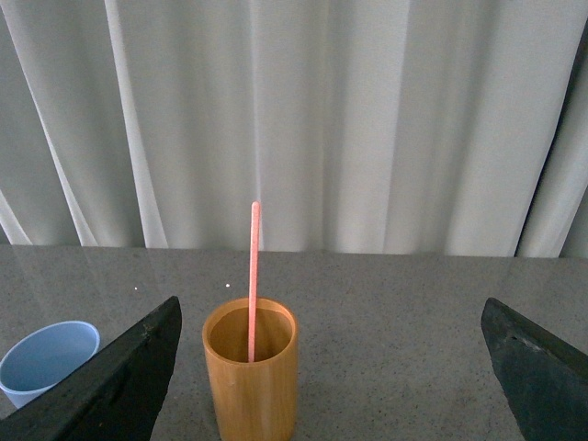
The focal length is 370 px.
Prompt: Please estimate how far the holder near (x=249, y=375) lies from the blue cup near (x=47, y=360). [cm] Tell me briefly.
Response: Looks like 21.7 cm.

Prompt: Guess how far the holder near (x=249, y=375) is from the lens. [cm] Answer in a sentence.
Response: Its depth is about 28.5 cm.

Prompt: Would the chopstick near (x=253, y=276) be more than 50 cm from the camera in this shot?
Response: nope

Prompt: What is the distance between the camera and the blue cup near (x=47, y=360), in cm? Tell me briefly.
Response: 35.2 cm, roughly.

